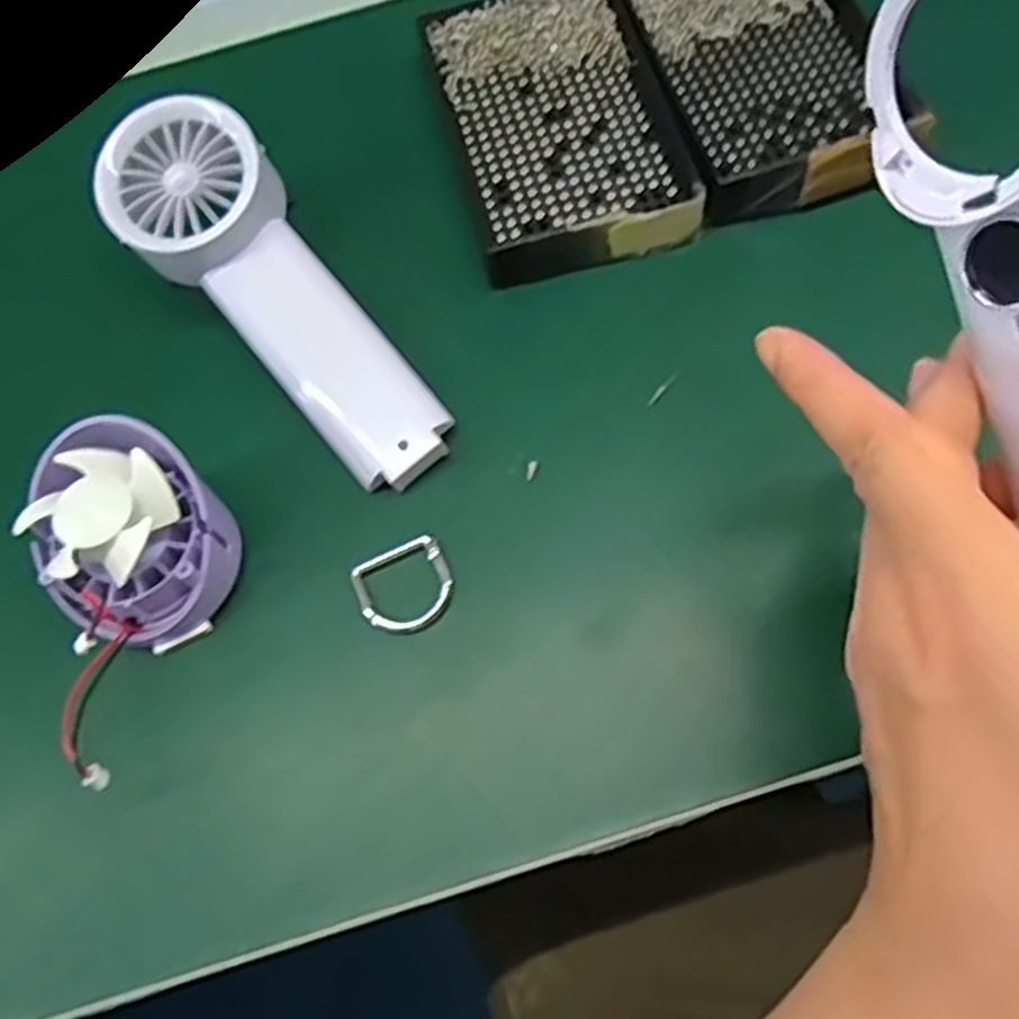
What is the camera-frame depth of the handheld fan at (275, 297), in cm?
33.1
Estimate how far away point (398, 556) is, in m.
0.311
